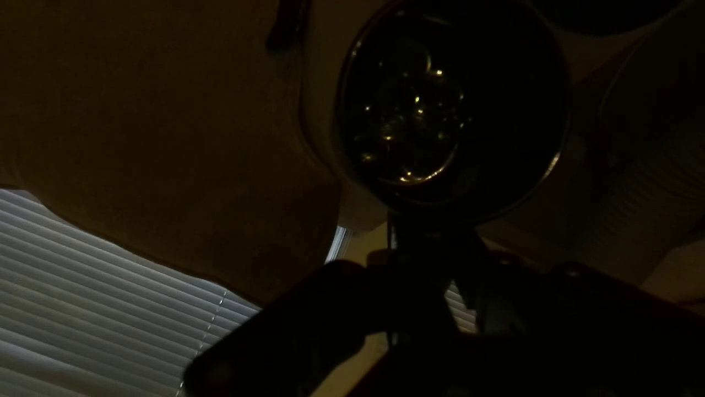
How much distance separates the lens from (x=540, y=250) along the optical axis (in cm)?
118.1

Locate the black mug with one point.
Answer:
(512, 127)

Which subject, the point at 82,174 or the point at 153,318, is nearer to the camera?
the point at 82,174

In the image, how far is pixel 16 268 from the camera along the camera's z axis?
2.654 ft

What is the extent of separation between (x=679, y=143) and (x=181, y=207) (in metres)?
0.658

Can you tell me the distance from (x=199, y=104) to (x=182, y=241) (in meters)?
0.199

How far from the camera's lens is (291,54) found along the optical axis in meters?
0.505

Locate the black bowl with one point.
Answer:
[606,14]

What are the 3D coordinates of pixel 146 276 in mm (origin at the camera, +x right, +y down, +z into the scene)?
(-448, 164, 867)

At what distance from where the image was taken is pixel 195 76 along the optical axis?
49.3 cm

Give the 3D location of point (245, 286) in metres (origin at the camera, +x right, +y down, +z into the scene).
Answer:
(-0.166, 0.131, 0.610)

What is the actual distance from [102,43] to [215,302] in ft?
1.921

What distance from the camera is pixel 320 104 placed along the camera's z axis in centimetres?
52.3

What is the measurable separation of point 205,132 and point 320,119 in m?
0.149

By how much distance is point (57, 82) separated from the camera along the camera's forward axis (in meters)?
0.472

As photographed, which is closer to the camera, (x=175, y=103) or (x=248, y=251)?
(x=175, y=103)

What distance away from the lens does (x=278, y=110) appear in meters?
0.531

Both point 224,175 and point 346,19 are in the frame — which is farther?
point 224,175

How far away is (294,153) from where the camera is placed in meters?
0.567
